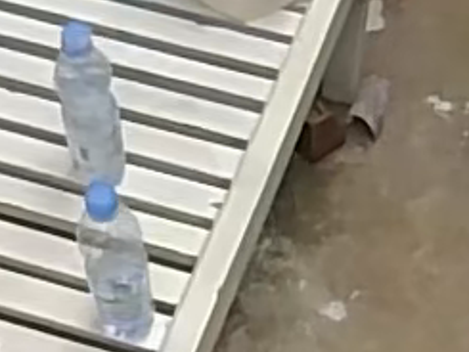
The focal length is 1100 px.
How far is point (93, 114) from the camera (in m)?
1.263
